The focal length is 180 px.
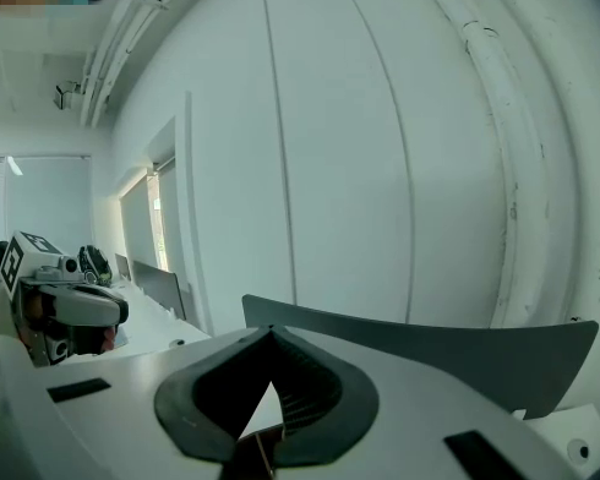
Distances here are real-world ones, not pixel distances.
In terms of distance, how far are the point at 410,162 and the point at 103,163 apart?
3180mm

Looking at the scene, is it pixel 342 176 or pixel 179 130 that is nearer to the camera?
pixel 342 176

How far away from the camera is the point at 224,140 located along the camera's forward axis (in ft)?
1.888

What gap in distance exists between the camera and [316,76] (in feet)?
1.334

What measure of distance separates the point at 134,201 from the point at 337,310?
214.3cm

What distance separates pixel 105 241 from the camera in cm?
163.6

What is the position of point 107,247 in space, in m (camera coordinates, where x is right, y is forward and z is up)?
(-2.511, 1.650, -0.129)

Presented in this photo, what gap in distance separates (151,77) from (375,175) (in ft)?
5.646

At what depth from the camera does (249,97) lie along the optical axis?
502 mm

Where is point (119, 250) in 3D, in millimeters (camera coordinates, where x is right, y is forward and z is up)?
(-2412, 1787, -163)

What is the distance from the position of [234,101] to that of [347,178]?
49.3 centimetres

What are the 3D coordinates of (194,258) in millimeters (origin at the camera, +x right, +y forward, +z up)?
(-456, 716, -86)

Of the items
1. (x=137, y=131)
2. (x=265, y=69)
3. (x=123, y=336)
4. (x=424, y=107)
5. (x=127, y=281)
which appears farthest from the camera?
(x=127, y=281)

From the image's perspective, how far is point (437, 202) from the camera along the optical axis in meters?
0.350

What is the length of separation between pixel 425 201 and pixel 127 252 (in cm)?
292.5

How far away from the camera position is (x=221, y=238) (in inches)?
25.68

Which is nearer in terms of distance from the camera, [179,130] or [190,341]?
[190,341]

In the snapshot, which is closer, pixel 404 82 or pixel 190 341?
pixel 404 82

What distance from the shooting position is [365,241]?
432 millimetres

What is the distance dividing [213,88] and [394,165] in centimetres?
73.4

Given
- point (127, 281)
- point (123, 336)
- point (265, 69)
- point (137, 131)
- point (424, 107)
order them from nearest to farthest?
point (424, 107)
point (265, 69)
point (123, 336)
point (137, 131)
point (127, 281)

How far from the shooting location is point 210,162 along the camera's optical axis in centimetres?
62.5

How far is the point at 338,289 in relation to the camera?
0.478 meters
